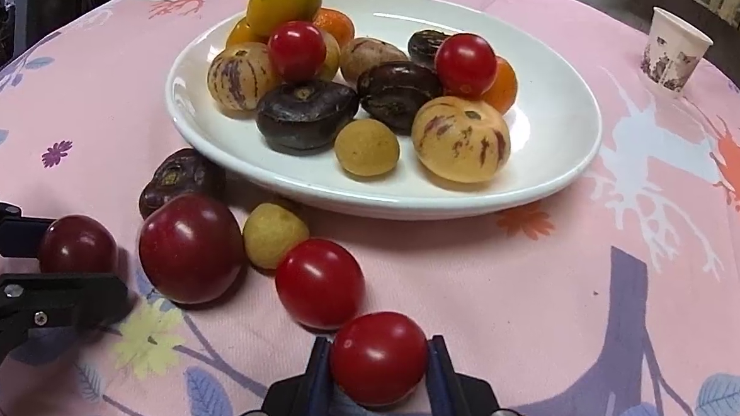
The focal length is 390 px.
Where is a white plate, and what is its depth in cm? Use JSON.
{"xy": [563, 142], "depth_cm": 19.0}
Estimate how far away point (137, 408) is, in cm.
11.1
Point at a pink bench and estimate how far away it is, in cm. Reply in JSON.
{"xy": [639, 318], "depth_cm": 14.8}
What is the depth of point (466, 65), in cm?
15.6
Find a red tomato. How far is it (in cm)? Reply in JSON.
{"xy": [379, 357], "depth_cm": 10.8}
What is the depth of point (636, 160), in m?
0.219
